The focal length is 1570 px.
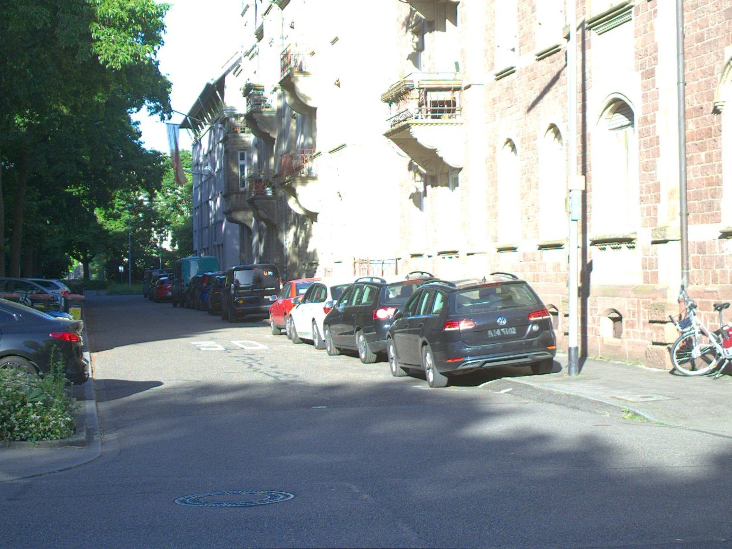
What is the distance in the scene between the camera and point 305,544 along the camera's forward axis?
27.1ft

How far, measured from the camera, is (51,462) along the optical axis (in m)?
13.4

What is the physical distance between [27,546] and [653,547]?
3.28 metres

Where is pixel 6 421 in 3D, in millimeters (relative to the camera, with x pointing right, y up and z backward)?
(-3374, -1370, -14693)

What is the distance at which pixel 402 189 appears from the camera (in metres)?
48.9

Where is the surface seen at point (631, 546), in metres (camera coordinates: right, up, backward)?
(1.38, -1.40, -8.14)

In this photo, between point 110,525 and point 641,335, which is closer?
point 110,525

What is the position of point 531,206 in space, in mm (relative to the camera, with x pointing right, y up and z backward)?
(3279, 1336, -31150)

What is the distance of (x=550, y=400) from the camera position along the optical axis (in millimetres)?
19045

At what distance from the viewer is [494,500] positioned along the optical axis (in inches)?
387

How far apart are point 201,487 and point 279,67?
188ft

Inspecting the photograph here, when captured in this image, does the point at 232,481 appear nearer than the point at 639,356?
Yes

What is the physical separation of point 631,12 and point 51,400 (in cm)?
1207

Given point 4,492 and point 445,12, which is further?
point 445,12

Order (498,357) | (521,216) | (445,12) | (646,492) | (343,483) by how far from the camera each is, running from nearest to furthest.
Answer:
1. (646,492)
2. (343,483)
3. (498,357)
4. (521,216)
5. (445,12)

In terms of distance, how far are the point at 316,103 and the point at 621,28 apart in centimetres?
3153

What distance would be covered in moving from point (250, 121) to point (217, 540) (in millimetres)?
67346

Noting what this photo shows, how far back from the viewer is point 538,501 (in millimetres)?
9613

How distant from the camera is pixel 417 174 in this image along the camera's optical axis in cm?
4036

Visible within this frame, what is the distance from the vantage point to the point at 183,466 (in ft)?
41.8

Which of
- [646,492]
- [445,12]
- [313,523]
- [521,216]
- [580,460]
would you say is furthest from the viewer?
[445,12]

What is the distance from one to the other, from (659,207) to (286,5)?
44278mm

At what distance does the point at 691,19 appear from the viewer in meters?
21.6
